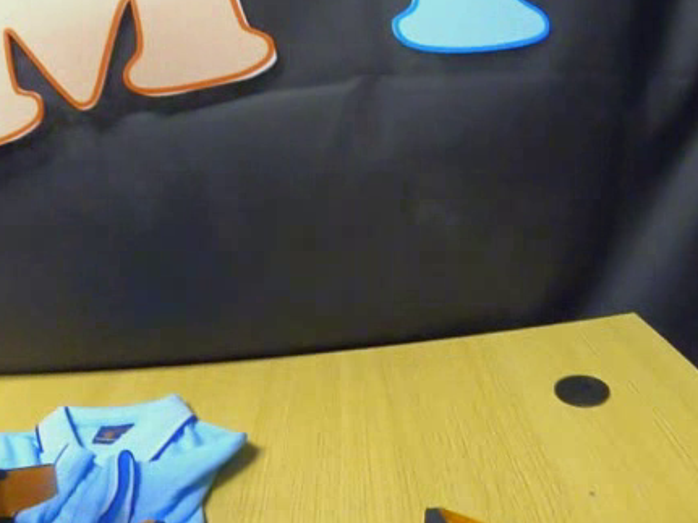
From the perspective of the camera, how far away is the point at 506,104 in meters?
0.494

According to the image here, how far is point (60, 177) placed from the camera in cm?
47.8

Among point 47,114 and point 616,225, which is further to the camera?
point 616,225

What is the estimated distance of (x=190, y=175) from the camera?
49.4 centimetres

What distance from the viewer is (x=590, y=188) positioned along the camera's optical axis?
0.540 m

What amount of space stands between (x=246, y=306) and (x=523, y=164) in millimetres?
345

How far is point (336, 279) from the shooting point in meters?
0.548

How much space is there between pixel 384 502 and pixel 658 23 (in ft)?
2.139

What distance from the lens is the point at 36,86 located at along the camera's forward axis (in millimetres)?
435

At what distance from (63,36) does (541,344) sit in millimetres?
622

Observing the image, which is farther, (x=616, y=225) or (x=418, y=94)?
(x=616, y=225)

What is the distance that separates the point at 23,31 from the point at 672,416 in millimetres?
755

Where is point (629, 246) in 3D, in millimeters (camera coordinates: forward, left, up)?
(582, -352, 27)

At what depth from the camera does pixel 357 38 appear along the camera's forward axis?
18.29 inches

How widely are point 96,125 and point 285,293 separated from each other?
285mm

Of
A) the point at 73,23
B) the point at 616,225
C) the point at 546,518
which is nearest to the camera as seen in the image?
the point at 546,518

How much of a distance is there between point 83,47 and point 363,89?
0.938 feet

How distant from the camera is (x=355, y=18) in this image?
459 millimetres

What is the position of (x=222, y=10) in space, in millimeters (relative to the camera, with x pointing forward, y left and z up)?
(443, 115, 283)

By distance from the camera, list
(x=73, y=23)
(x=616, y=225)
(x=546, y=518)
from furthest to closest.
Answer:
(x=616, y=225) > (x=73, y=23) > (x=546, y=518)

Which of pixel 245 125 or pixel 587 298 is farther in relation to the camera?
pixel 587 298

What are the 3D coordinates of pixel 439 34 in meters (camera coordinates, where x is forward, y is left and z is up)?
(0.466, -0.095, 0.256)

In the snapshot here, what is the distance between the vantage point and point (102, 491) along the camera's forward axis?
13.74 inches
